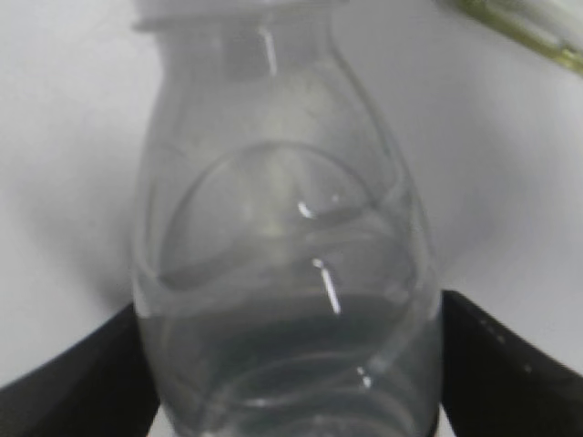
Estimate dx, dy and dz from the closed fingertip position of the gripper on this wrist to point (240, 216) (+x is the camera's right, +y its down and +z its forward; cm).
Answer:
(-1.6, -2.8, -0.2)

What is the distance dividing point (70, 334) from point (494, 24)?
0.442 feet

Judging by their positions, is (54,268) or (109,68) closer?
(109,68)

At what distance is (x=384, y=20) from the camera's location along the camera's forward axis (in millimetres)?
99

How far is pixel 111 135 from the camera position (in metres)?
0.103

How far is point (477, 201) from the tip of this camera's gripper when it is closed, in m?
0.058

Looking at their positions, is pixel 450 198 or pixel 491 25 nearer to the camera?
pixel 491 25

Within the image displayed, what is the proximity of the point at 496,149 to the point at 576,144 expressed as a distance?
0.022 m

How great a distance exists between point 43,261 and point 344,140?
83 millimetres

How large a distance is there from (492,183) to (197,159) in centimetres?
7.8

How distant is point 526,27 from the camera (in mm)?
99

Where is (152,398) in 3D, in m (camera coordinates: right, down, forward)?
(-0.033, 0.046, 0.106)

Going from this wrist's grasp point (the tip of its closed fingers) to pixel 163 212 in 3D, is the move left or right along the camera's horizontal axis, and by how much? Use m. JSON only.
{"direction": "left", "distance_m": 0.035}

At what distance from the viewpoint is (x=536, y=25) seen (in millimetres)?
99

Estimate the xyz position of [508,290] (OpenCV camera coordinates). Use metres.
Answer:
(0.067, 0.027, 0.139)

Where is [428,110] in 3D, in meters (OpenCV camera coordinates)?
(0.033, -0.022, 0.110)

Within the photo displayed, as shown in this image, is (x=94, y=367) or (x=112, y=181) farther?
(x=112, y=181)

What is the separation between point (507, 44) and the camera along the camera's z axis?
102mm

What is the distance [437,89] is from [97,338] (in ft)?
0.306

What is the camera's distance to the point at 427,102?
10.9 cm

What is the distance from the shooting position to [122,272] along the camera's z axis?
0.120 m

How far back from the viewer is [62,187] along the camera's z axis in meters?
0.107

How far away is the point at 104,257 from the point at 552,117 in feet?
0.393

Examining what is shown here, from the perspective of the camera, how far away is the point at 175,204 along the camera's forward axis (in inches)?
4.48

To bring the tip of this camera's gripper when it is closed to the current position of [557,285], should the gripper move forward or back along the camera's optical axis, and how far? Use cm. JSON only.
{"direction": "forward", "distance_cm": 2.0}
